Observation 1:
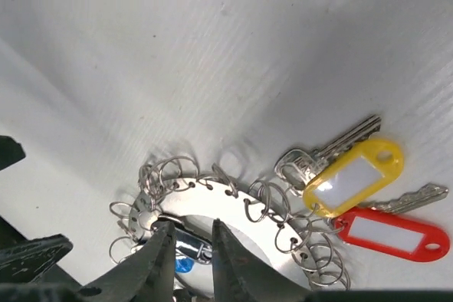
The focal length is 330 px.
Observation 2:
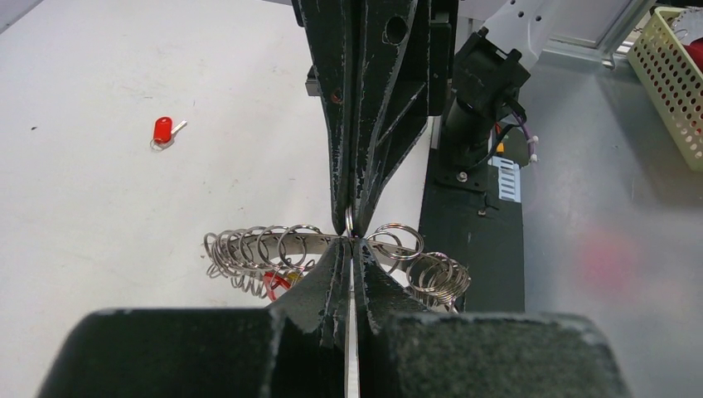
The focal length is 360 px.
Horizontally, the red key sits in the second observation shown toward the left.
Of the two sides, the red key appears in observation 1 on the right.
